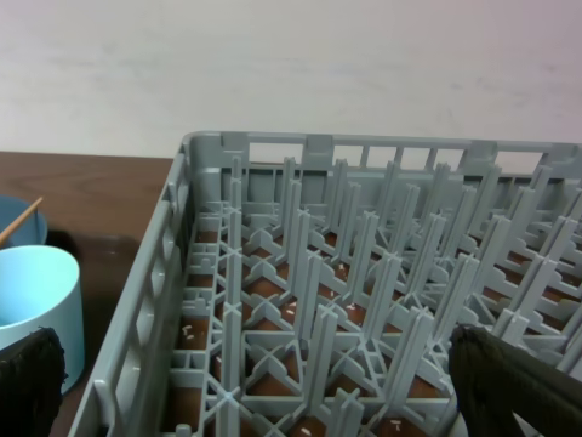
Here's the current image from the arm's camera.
How deep is the blue cup at (16,308) relative to the fingertips, in the gripper's pointing direction?

~5.6 inches

I need to line up with the blue cup at (16,308). How far sideways?

Left 6.2 inches

